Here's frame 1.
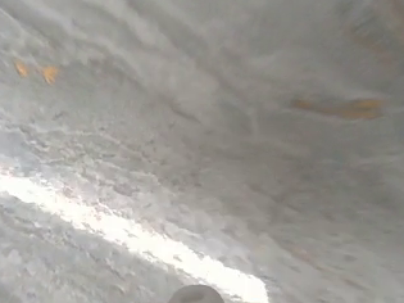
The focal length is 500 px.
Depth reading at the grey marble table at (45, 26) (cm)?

13.0 cm

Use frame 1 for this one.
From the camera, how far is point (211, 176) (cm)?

13.8 cm

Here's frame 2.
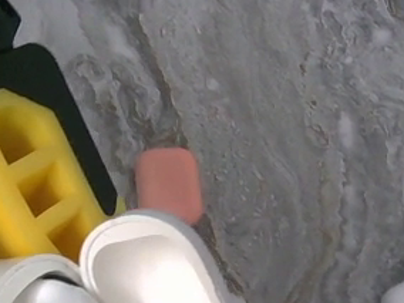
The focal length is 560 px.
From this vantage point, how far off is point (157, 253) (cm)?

9.3 cm

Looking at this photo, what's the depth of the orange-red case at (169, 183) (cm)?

38.3 cm

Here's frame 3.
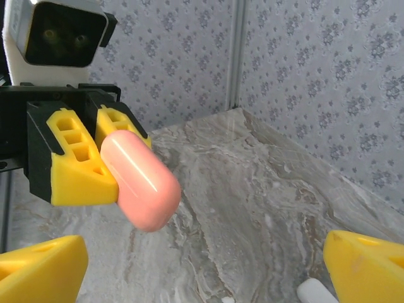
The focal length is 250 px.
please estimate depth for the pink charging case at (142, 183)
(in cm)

13.0 cm

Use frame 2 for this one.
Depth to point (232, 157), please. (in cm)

42.8 cm

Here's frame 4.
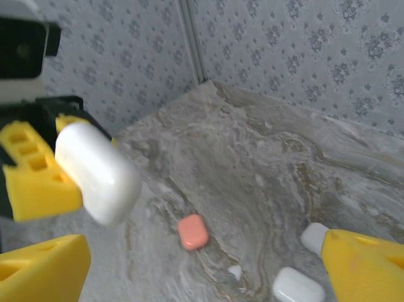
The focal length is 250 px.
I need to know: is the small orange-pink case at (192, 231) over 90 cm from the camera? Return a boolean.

false

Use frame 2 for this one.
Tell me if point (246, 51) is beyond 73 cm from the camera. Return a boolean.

false

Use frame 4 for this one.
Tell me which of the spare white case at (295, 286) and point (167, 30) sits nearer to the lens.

the spare white case at (295, 286)

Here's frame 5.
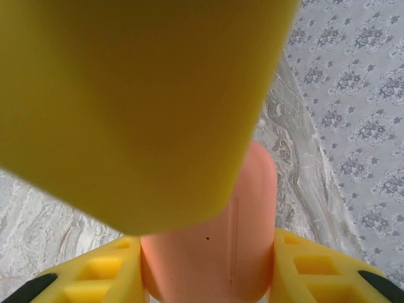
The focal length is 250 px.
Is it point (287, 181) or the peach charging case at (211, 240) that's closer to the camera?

the peach charging case at (211, 240)

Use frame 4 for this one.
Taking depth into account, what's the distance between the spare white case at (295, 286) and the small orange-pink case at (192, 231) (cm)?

16.7 cm

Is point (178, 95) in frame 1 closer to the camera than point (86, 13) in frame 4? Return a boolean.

true

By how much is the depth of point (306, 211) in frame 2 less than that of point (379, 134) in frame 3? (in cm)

10.7 cm

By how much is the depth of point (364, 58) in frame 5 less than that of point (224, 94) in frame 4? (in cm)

27.0 cm

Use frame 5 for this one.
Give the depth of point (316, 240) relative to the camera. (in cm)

44.6 cm

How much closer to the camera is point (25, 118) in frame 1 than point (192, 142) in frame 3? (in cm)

57.6 cm

